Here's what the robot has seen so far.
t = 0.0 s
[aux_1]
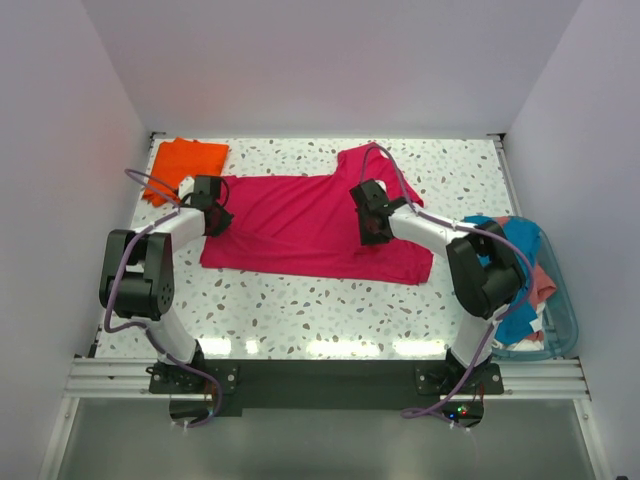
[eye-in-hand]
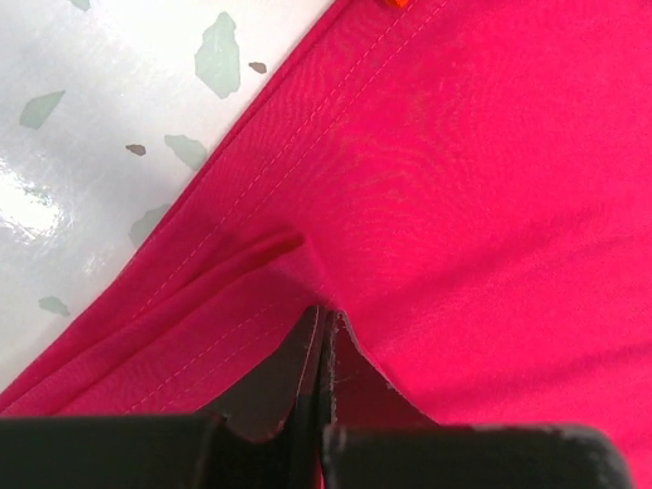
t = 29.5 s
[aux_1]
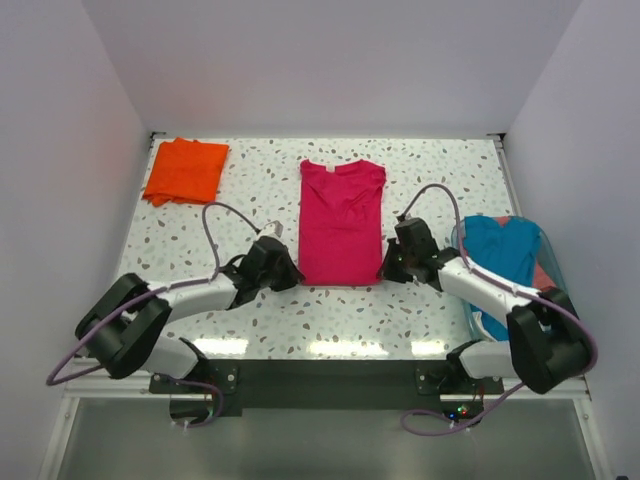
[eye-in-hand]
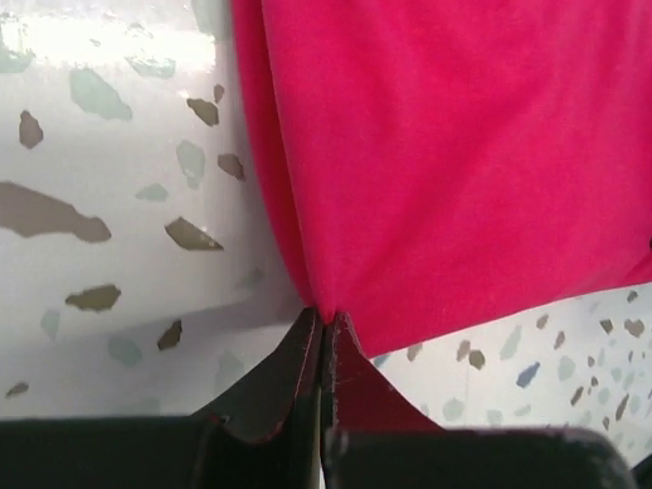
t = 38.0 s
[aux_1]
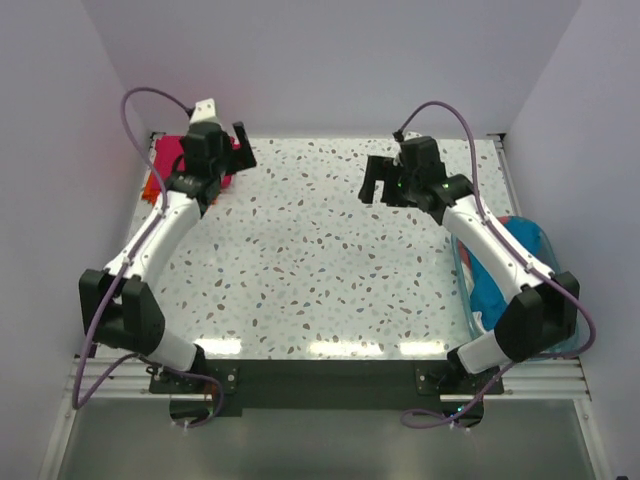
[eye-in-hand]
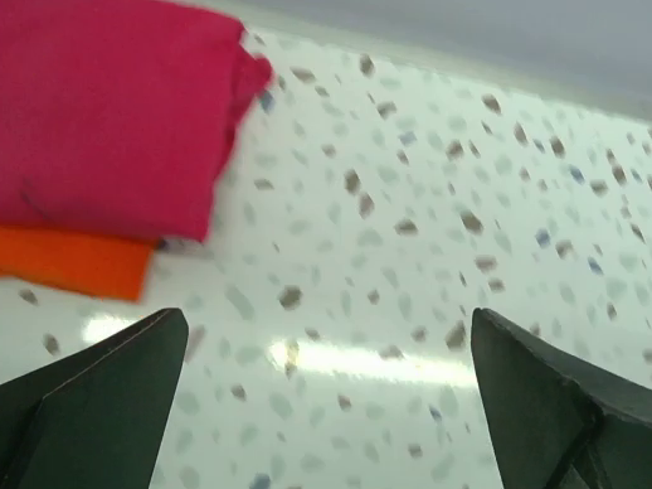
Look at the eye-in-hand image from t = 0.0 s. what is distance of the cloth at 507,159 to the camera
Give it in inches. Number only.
6.7
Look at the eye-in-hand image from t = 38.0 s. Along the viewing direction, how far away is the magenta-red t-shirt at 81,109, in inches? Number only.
13.7
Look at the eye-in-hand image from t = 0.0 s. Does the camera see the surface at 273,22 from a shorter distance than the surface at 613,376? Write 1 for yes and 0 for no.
1
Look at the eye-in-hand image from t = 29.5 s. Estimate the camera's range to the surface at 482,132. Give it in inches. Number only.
7.3
